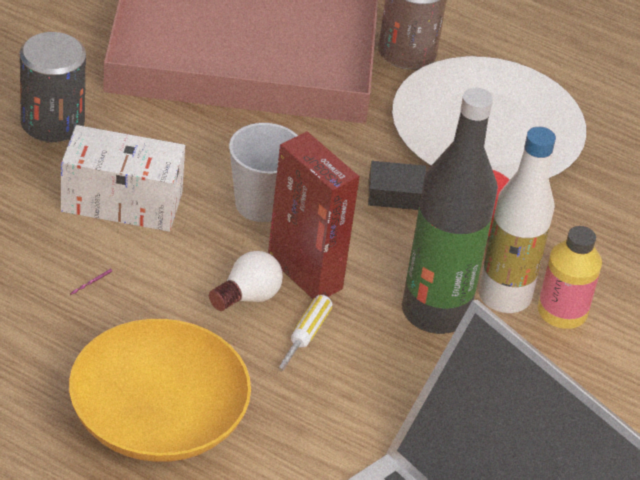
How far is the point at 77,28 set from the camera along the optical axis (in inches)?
96.44

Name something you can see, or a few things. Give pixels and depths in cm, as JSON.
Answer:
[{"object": "plate", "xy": [510, 117], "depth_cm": 240.1}, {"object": "bottle", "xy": [520, 228], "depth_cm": 208.3}]

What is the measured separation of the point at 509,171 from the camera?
2.321 metres

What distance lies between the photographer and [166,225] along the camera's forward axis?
7.233 feet

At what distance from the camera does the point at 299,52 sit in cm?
245.3

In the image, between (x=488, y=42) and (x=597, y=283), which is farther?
(x=488, y=42)

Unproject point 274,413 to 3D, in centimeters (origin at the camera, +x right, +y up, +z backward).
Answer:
(-4.6, -17.7, -203.7)

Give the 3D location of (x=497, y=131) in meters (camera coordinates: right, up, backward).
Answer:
(0.212, 0.130, -2.380)

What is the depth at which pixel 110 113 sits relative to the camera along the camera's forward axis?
7.687ft

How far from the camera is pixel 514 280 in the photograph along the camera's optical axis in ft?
7.008

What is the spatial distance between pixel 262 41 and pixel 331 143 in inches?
7.73

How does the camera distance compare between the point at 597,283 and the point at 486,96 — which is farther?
the point at 597,283

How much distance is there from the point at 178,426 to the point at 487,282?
0.384 metres

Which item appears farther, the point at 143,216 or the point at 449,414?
the point at 143,216

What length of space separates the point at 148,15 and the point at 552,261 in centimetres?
65.6

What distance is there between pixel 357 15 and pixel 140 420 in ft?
2.382

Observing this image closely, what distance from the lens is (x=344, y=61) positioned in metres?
2.449

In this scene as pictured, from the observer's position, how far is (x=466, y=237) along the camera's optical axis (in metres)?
2.039
